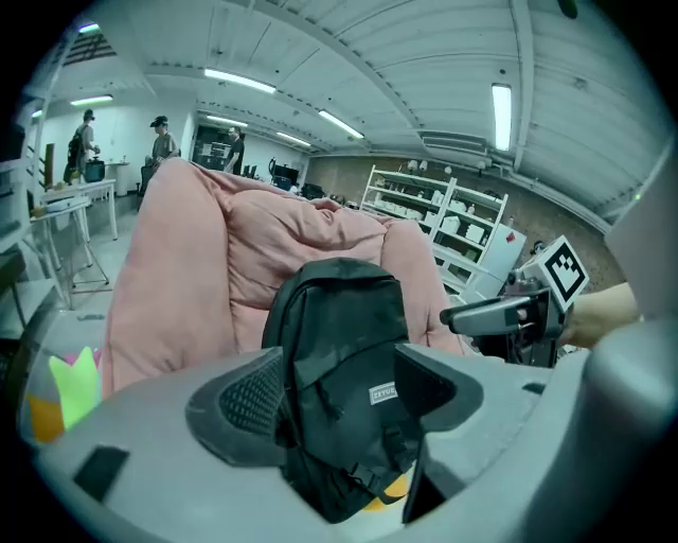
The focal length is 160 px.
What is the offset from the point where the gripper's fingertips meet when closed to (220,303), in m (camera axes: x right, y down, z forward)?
(-0.194, -0.003, 0.100)

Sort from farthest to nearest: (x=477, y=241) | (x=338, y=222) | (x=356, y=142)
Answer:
(x=356, y=142) > (x=477, y=241) > (x=338, y=222)

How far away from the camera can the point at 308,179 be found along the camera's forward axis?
17.972ft

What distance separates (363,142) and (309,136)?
1.917 meters

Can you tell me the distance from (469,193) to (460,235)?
82.8cm

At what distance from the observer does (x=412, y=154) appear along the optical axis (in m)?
3.238

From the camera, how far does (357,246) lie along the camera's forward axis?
0.368m

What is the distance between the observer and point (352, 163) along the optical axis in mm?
4367

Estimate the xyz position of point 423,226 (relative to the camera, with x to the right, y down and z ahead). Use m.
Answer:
(1.736, -0.957, 3.124)

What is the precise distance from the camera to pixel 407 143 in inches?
123.73

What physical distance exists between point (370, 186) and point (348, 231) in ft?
13.571

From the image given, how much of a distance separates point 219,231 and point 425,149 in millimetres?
4366

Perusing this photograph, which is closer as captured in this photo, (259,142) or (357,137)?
(357,137)

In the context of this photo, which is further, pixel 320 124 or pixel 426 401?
pixel 320 124

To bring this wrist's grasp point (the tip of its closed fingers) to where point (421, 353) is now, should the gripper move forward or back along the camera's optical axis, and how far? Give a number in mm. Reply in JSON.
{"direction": "back", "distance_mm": 42}

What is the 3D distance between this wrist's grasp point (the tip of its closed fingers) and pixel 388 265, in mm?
347

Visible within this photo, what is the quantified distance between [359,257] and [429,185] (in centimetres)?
362.7

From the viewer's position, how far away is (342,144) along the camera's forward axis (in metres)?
4.295

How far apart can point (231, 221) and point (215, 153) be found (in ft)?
17.379

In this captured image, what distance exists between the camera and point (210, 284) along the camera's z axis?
19.2cm

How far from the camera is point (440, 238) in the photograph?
9.636 feet

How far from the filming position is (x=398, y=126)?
103.08 inches

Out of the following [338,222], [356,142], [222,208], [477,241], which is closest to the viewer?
[222,208]

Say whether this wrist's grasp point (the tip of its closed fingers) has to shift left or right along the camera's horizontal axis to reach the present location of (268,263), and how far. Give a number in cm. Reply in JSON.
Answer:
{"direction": "left", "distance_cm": 13.1}

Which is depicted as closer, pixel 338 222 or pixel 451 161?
pixel 338 222

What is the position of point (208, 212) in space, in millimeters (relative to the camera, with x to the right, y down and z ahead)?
(-205, -91, 196)

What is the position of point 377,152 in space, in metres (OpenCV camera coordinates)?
(1.015, -3.359, 3.841)
